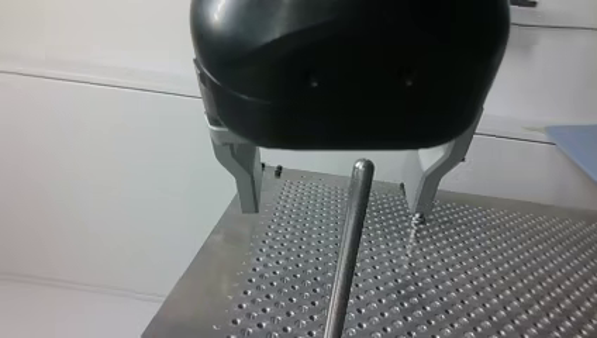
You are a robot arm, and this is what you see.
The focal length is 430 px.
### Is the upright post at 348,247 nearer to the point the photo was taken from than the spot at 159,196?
Yes.

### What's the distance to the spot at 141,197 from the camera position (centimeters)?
127.1 centimeters.

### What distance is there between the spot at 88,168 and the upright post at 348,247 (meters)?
1.200 meters.

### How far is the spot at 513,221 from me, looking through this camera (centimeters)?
62.5 centimeters.

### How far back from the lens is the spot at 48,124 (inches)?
47.8 inches.

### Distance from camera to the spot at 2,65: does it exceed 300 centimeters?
No.

